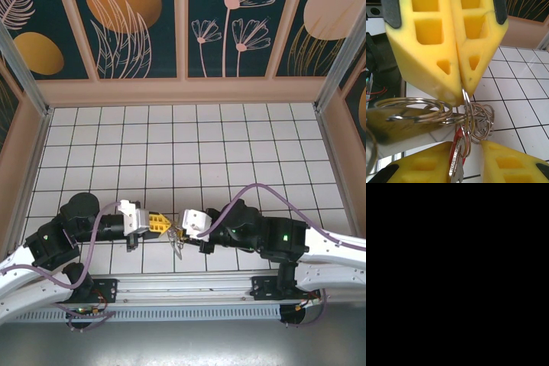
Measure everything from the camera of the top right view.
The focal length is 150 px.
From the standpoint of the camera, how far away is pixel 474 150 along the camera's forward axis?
1.191 ft

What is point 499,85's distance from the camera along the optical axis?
0.530m

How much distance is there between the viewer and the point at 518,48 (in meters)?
0.730

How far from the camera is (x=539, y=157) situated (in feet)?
1.277

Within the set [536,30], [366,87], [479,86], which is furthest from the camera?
[536,30]

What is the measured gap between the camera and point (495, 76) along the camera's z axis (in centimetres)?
55.6

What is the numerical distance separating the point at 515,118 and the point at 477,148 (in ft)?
0.546

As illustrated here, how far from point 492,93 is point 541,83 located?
245mm

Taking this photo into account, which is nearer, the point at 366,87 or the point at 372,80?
the point at 366,87

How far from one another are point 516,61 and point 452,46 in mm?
655

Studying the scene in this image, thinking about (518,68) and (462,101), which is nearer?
(462,101)

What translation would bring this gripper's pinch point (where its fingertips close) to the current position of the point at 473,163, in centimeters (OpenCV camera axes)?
(3.1, 13.2, 25.0)

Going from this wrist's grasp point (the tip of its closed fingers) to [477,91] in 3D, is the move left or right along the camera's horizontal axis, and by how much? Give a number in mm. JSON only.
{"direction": "right", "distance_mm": 59}

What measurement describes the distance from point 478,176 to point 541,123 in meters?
0.271

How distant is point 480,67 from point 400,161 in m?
0.055

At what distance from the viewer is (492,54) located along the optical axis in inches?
2.54

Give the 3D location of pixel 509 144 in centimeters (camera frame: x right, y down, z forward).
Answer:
(13.8, 14.2, 39.4)

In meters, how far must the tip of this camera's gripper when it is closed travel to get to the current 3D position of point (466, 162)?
0.279

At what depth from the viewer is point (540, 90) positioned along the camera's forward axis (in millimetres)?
564

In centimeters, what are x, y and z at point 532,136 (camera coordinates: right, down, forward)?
(21.8, 13.0, 42.7)

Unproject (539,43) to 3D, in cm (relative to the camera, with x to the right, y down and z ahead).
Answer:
(46.2, -26.7, 82.6)

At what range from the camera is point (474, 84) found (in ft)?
0.199

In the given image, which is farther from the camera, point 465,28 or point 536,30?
point 536,30

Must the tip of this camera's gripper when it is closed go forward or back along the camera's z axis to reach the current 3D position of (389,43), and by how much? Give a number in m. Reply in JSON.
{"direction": "forward", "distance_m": 0.230}

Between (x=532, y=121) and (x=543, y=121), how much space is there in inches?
1.72

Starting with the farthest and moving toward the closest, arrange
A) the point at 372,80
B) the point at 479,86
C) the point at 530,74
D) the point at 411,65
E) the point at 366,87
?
the point at 530,74, the point at 479,86, the point at 372,80, the point at 366,87, the point at 411,65

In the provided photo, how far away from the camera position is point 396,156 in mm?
319
